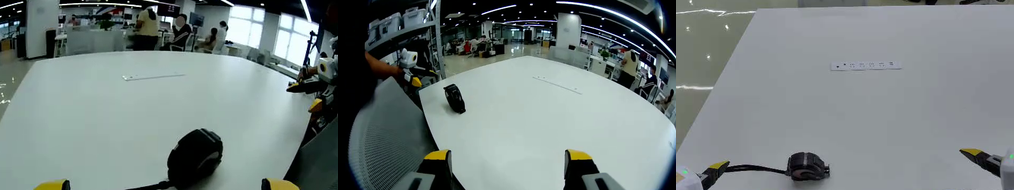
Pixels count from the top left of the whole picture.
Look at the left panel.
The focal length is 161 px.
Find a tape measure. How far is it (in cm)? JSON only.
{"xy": [195, 156], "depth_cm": 20.3}
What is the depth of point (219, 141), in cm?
21.8
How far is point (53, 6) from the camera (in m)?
3.066
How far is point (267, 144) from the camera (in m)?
0.341
